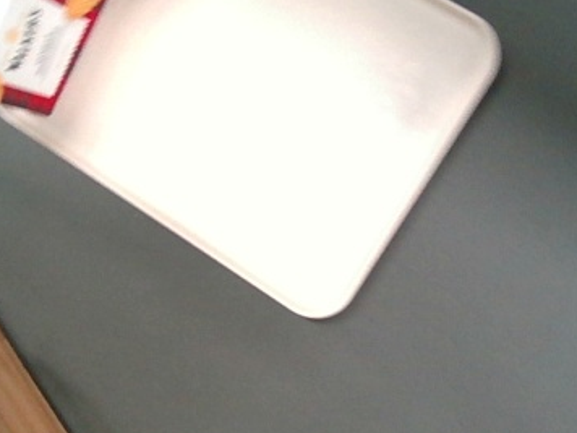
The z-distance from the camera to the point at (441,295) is 495 mm.
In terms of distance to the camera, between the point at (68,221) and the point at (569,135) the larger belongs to the point at (68,221).
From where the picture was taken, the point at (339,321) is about 514 mm away.
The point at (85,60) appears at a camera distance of 562 mm.
